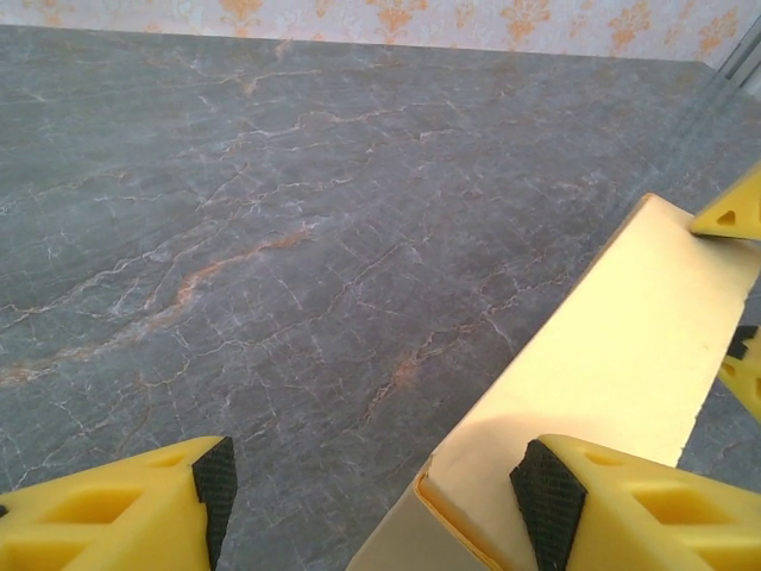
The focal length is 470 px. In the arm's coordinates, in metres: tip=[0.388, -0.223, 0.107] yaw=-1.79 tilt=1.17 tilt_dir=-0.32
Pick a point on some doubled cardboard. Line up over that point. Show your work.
Doubled cardboard: at (616, 374)
Going straight down, the gripper lands at: (322, 559)
Offset right in the image ≈ 0.058 m
Offset up in the image ≈ 0.023 m
Image right, in the arm's axes = (cos(yaw), sin(yaw)) = (cos(-1.79), sin(-1.79)) = (-0.217, -0.976)
Image up, in the arm's axes = (-sin(yaw), cos(yaw)) = (0.976, -0.217)
Move = offset right × image right + offset up × image up = 0.058 × (-0.217, -0.976) + 0.023 × (0.976, -0.217) = (0.010, -0.062) m
Goal = tip + move = (0.388, -0.223) + (0.010, -0.062) = (0.398, -0.285) m
Length of the move = √(0.010² + (-0.062)²) = 0.063 m
Lined up before the move (within 0.02 m)? 0.063 ≥ 0.02, so no
